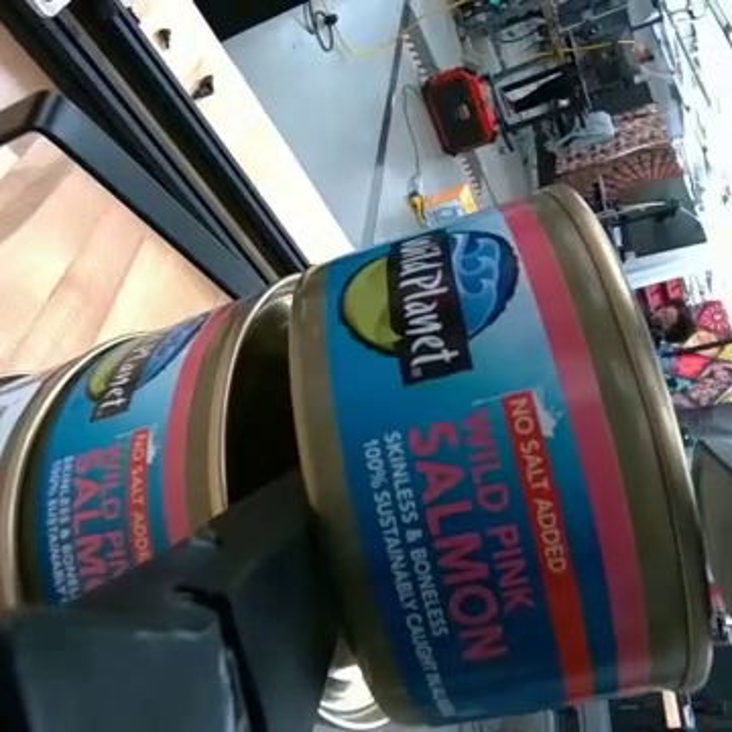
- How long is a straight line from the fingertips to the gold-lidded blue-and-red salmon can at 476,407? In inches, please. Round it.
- 1 inch.
